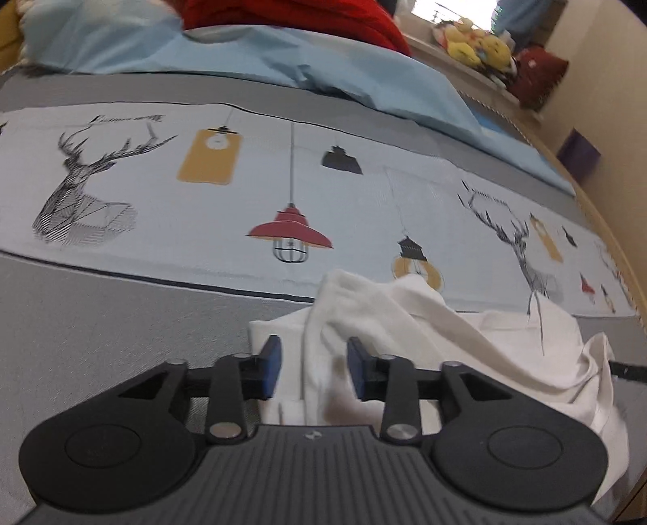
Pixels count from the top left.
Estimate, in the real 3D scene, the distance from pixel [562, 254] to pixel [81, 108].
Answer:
distance from pixel [562, 254] to pixel [81, 108] is roughly 37.3 in
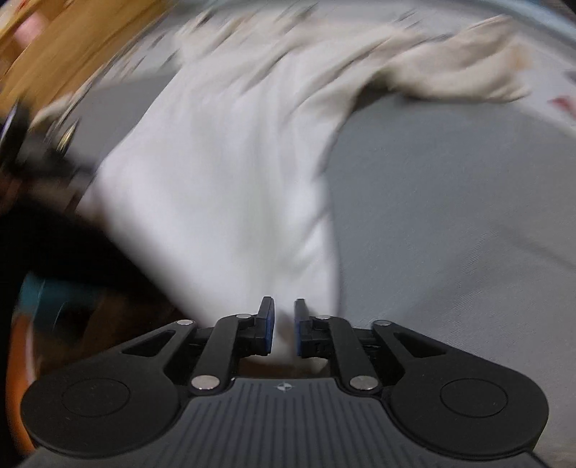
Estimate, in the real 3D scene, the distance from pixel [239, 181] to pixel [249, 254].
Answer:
distance from pixel [239, 181] to pixel [249, 254] is roughly 3.6 in
